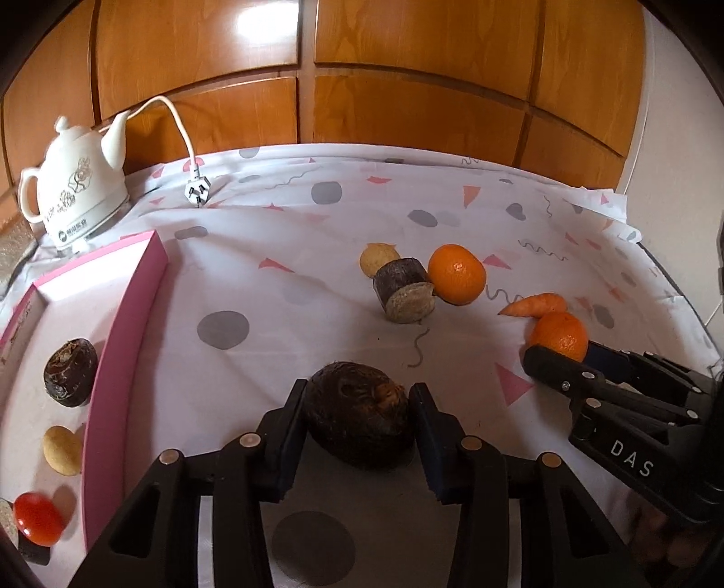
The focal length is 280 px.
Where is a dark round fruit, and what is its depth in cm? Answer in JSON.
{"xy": [355, 409], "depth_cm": 8.7}
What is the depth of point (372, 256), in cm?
17.6
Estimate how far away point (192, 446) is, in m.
0.095
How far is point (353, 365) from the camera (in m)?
0.100
